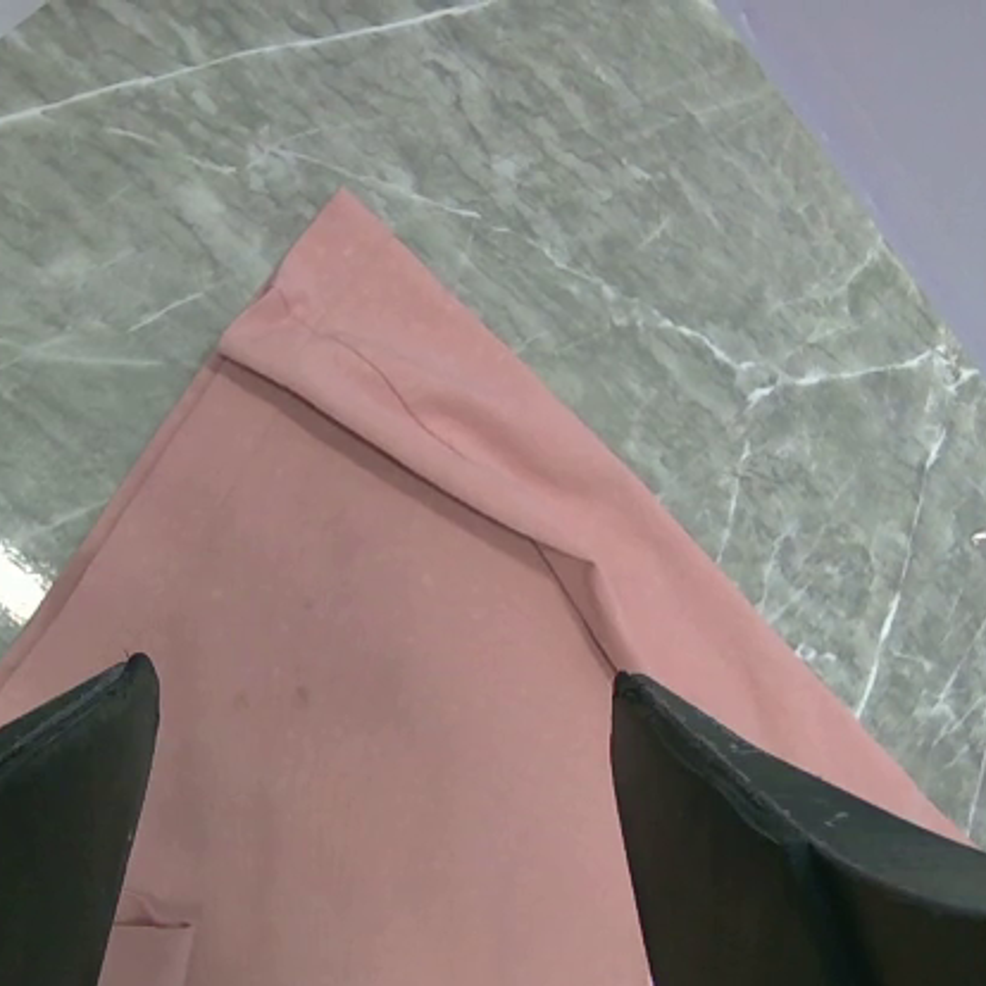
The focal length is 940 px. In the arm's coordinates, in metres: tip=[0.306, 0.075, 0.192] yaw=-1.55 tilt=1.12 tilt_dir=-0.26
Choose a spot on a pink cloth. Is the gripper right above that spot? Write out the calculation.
Pink cloth: at (387, 572)
Where the gripper would land: (128, 707)
Gap right in the picture: about 0.091 m
Gap up in the picture: about 0.052 m
Picture right, in the arm's axes = (cos(yaw), sin(yaw)) = (cos(-1.55), sin(-1.55)) = (0.021, -1.000)
Picture up, in the arm's axes = (-sin(yaw), cos(yaw)) = (1.000, 0.021)
Move = gap right * picture right + gap up * picture up = 0.091 * (0.021, -1.000) + 0.052 * (1.000, 0.021) = (0.054, -0.090) m
Goal = tip + move = (0.306, 0.075) + (0.054, -0.090) = (0.360, -0.015) m
Distance to move = sqrt(0.054^2 + (-0.090)^2) = 0.105 m
Lined up (within 0.02 m)? 0.105 >= 0.02, so no
